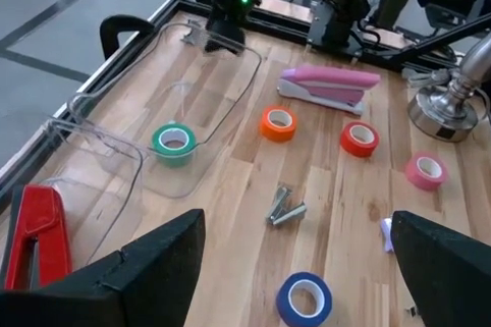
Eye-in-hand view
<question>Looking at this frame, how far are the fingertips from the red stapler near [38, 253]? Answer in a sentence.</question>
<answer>The distance separating the red stapler near [38, 253] from the fingertips is 341 mm.</answer>
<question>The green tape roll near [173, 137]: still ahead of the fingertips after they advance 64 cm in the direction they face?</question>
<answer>no</answer>
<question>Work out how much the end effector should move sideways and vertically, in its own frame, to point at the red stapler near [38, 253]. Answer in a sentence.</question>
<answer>To center the red stapler near [38, 253] on the tool axis, the gripper moves 249 mm left and 136 mm down.</answer>
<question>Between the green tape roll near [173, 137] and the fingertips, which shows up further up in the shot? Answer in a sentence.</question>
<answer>The green tape roll near [173, 137] is further up in the shot.</answer>
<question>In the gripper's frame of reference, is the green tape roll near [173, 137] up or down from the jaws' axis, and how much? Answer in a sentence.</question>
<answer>The up/down move of the end effector in its own frame that lines it up with the green tape roll near [173, 137] is 61 mm down.</answer>
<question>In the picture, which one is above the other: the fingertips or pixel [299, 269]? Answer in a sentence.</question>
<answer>In the picture, the fingertips are above pixel [299, 269].</answer>
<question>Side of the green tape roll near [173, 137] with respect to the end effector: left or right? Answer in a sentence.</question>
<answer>To grasp the green tape roll near [173, 137], the jaws have to slide left.</answer>
